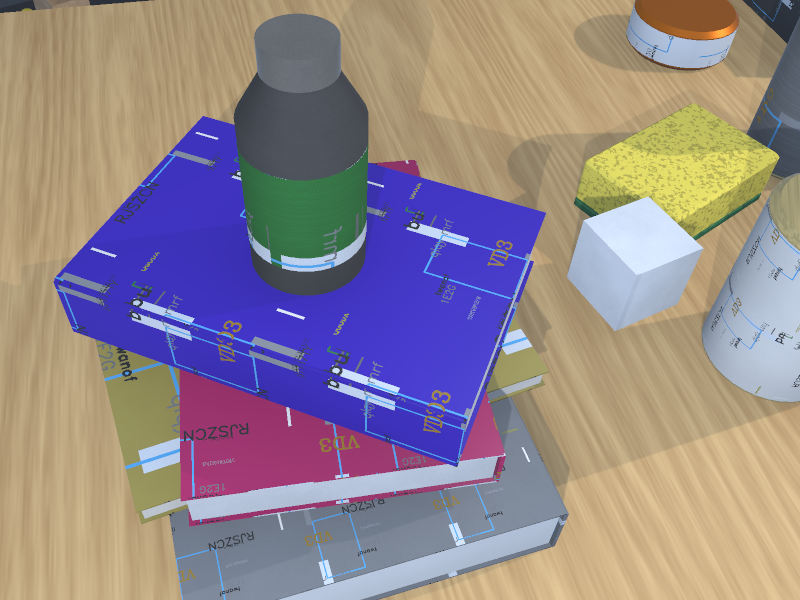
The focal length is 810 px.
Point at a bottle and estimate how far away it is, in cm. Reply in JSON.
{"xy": [303, 158], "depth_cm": 29.2}
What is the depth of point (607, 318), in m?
0.48
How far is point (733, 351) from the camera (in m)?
0.44
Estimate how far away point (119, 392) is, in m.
0.38
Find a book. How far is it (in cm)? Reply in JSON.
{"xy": [328, 347], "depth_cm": 33.0}
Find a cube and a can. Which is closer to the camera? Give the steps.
Cube: pixel (632, 262), depth ≈ 45.0 cm
Can: pixel (682, 32), depth ≈ 64.2 cm
Comparison: 45.0 < 64.2
Closer to the camera: cube
